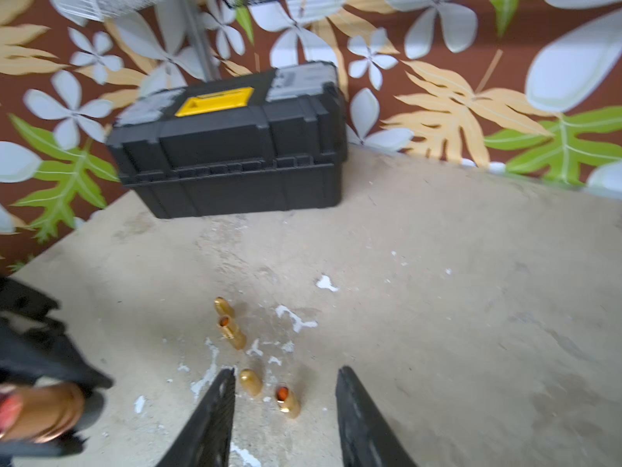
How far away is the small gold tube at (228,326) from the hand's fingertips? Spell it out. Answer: twenty-three centimetres
